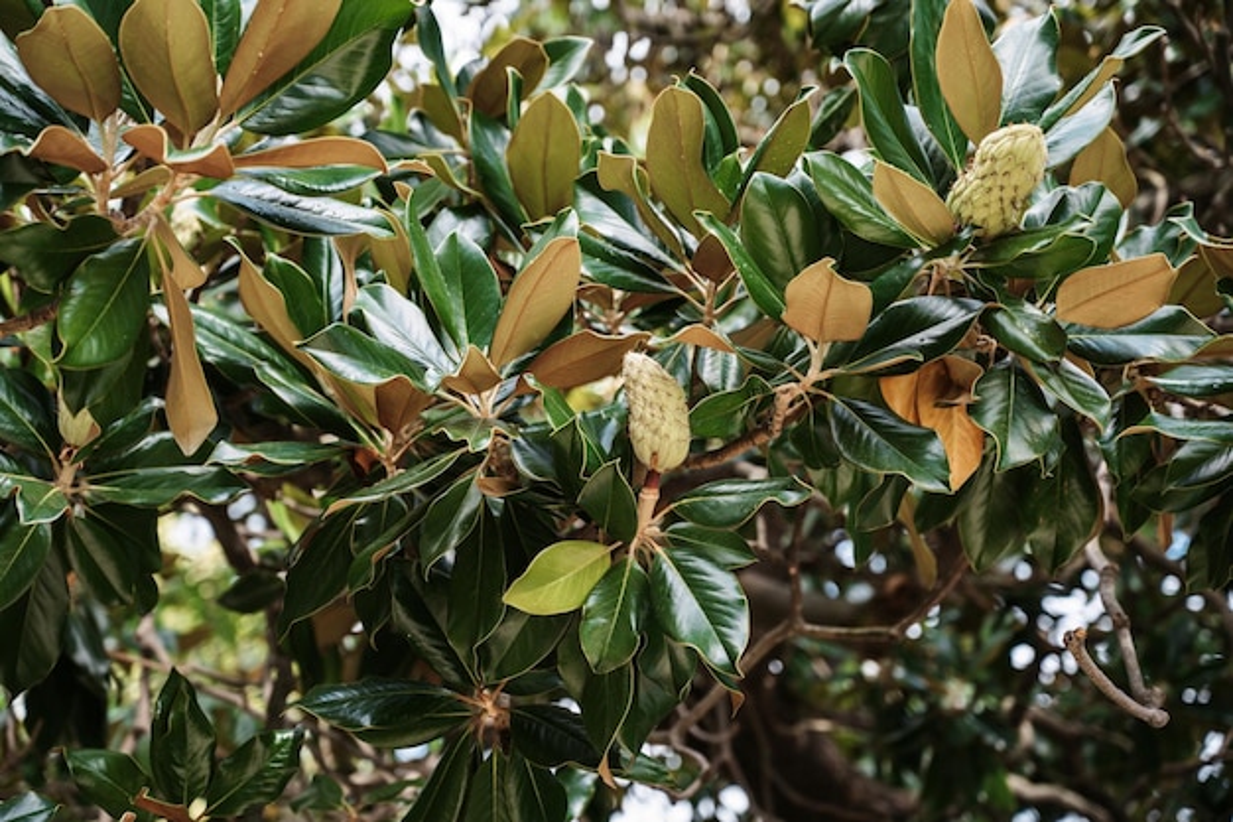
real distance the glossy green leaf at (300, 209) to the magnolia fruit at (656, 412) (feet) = 1
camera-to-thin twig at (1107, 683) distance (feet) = 6
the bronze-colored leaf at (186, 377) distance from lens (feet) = 5
